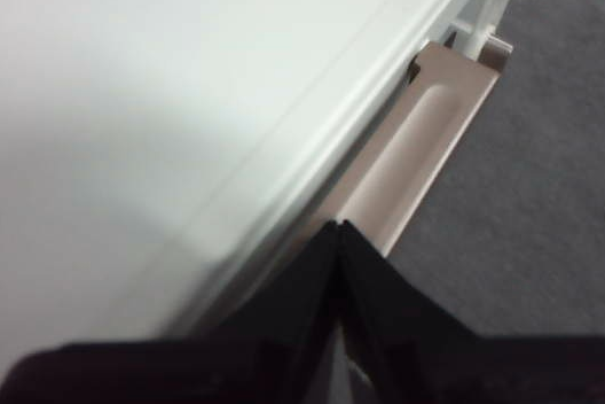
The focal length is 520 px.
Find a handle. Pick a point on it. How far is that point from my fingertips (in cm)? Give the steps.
Where the fingertips would meet: at (341, 259), depth ~ 12.3 cm
Handle: at (421, 150), depth ~ 15.1 cm
Ahead = object depth - fingertip depth = 15.1 - 12.3 = 2.8 cm
Right of the fingertips ~ 2.3 cm
Down from the fingertips ~ -2.5 cm
Straight-line distance = sqrt(ahead**2 + right**2 + down**2) = sqrt(2.8**2 + 2.3**2 + (-2.5)**2) = 4.4 cm
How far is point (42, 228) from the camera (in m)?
0.12
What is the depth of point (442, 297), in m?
0.32
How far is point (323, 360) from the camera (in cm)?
10.1
